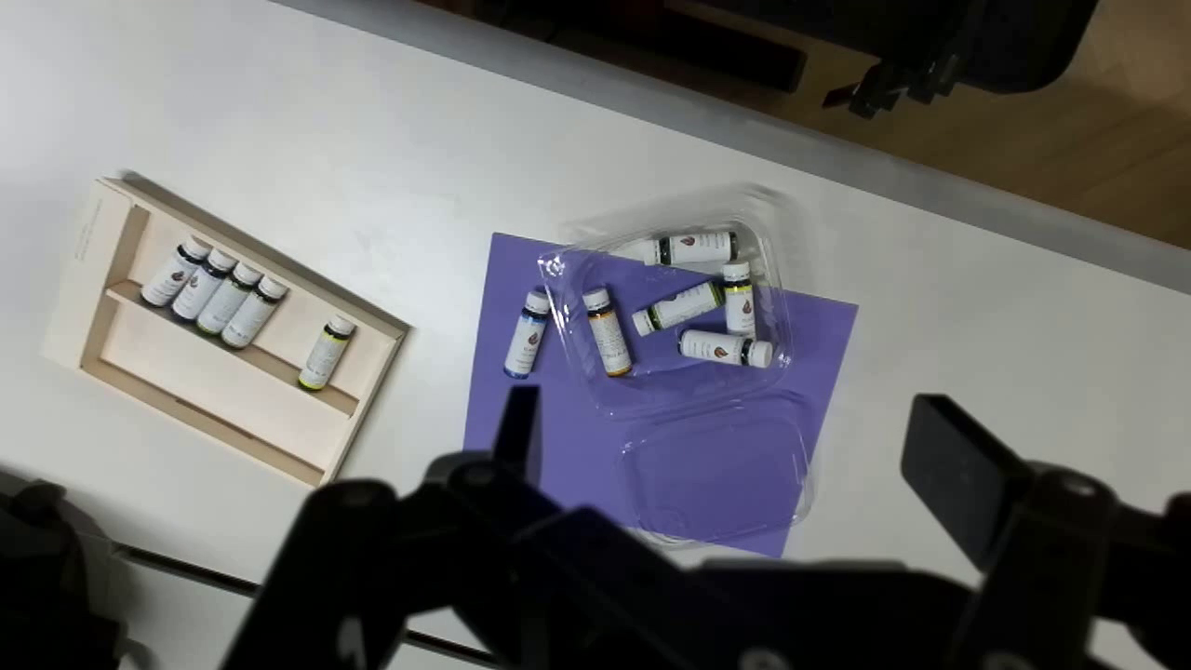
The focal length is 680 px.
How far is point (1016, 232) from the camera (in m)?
0.582
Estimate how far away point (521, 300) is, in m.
0.615
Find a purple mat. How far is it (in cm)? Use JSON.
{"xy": [578, 455], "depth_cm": 65.2}
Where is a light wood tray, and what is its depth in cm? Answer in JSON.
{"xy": [210, 429], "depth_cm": 65.4}
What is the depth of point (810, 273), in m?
0.595
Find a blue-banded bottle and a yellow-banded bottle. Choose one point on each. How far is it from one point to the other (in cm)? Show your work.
Blue-banded bottle: at (528, 336), depth: about 60.0 cm
Yellow-banded bottle: at (324, 354), depth: about 61.6 cm
Difference in the image plane: about 18.7 cm
Depth difference = 61.6 - 60.0 = 1.6 cm
Total distance = sqrt(difference in the image plane^2 + depth difference^2) = sqrt(18.7^2 + 1.6^2) = 18.8 cm
